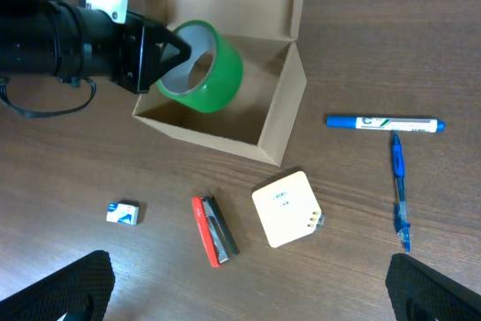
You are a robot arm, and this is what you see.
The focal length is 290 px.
Q1. Side of the blue pen located at column 401, row 223 with respect to the end effector: left or right?
A1. right

Q2. Compute the distance along the gripper's forward axis from the finger tips to the white-blue marker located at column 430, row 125. (Unit: mm)
A2. 264 millimeters

Q3. The gripper needs to line up with the white-blue marker; what side-to-side move does that take in mm?
A3. right by 216 millimeters

Q4. What's the along-axis gap between the gripper tips and the blue pen located at column 401, row 223 in mm?
A4. 209 millimeters

